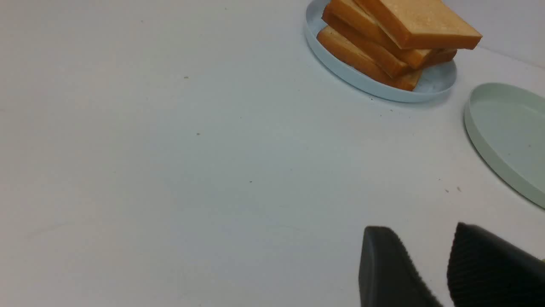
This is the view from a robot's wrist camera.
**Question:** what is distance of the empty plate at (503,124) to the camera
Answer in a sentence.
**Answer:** The picture puts the empty plate at (503,124) at a depth of 42.3 centimeters.

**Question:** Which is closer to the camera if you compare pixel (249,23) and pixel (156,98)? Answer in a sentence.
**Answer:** Between pixel (156,98) and pixel (249,23), the nearer to the camera turns out to be pixel (156,98).

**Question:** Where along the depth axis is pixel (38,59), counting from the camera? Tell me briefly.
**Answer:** The scene depth at pixel (38,59) is 29.1 centimeters.

